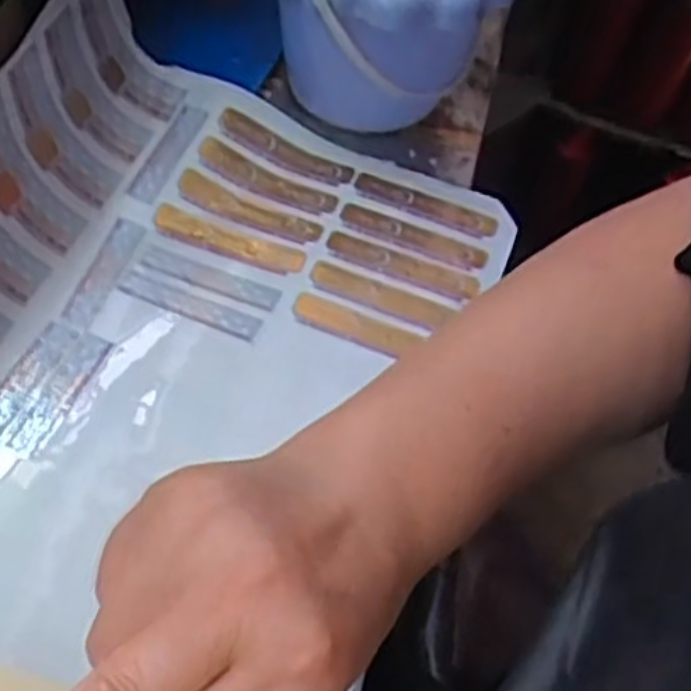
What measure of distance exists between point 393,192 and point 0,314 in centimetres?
25.7

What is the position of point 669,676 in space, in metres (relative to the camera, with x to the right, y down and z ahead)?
(0.084, 0.086, 0.233)

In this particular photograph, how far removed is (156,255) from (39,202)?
70 millimetres

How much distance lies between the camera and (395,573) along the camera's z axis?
0.877 feet

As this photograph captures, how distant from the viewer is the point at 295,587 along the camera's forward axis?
21.6 cm

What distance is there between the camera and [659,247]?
35.7 centimetres

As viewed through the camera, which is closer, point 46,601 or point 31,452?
point 46,601

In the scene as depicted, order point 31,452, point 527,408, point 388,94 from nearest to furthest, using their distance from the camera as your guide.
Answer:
point 527,408
point 31,452
point 388,94

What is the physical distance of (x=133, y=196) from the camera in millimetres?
543

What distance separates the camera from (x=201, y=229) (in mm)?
541

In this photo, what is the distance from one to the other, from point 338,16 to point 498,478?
0.319 m

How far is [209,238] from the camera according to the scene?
0.538 metres

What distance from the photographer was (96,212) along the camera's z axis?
0.528 m

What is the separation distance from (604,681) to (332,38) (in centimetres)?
40.9

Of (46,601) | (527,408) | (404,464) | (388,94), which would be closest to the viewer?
(404,464)

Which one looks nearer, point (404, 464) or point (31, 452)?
point (404, 464)

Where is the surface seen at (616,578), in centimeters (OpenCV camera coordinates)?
(8.1, 7.1, 27.4)

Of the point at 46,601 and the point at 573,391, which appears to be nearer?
the point at 573,391

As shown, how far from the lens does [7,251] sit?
1.570 ft

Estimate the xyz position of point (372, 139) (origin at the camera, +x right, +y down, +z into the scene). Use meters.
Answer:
(0.015, -0.133, 0.620)

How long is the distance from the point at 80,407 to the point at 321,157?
244 millimetres

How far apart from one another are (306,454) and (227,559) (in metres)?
0.074

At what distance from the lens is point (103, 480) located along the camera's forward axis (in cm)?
42.0
